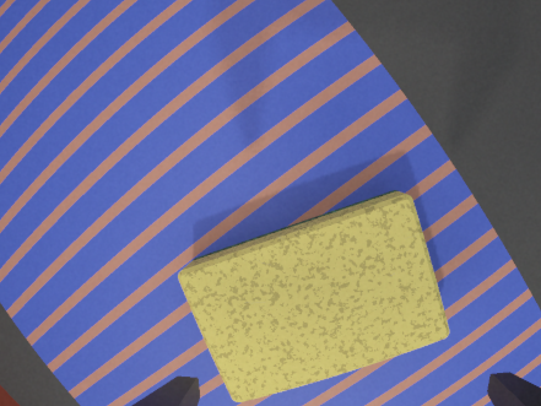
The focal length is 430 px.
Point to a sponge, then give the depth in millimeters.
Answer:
(317, 297), 178 millimeters

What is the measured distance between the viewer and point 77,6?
20.2 cm

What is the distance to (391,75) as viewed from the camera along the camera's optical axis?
0.628 ft

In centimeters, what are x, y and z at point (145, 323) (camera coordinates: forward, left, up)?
(21.6, 6.7, -6.2)

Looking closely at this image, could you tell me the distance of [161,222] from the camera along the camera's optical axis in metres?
0.209

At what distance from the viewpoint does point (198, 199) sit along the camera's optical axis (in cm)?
20.6

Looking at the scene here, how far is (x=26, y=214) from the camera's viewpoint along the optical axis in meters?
0.216

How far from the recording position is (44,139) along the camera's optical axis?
0.692 feet

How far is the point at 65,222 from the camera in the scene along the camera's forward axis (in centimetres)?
21.4

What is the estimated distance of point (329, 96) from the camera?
0.639 ft

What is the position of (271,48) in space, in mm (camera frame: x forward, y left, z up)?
(195, 0, 73)
